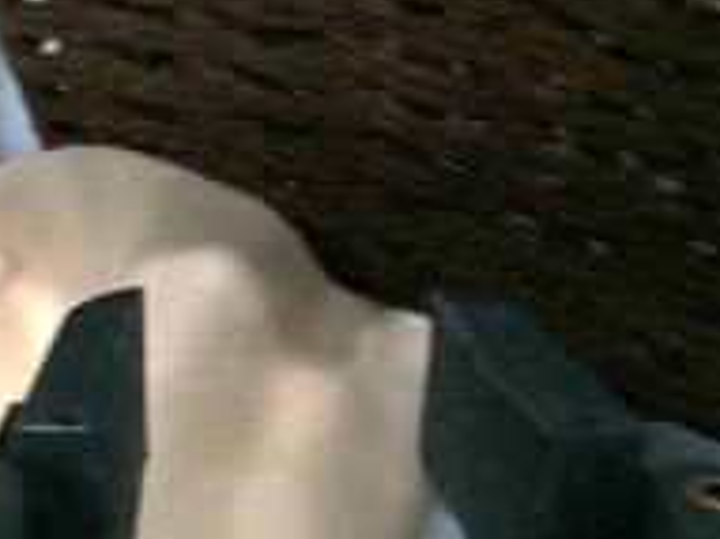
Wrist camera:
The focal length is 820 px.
the surface at (224,416) vs the surface at (20,465) farther	the surface at (224,416)
the sock located at (250,416) camera depth	14.9 centimetres
closer one (the surface at (706,88), the surface at (216,284))	the surface at (706,88)
the surface at (544,99) distance from lens	11.9 centimetres
camera-to-surface at (650,35) distance	10.2 centimetres
the surface at (167,522) depth	13.0 centimetres
